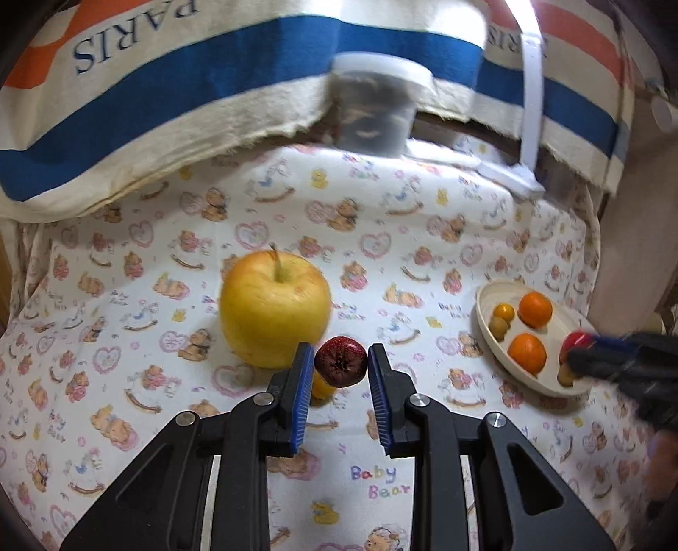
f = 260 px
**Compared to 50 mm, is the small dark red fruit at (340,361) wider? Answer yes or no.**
No

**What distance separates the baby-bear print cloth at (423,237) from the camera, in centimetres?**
28.2 cm

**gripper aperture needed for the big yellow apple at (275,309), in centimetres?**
7.9 cm

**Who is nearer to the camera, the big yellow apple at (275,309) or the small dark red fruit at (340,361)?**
The small dark red fruit

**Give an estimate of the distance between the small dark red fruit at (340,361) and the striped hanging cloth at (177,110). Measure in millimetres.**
216 mm

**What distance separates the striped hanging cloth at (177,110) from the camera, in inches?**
5.6 in

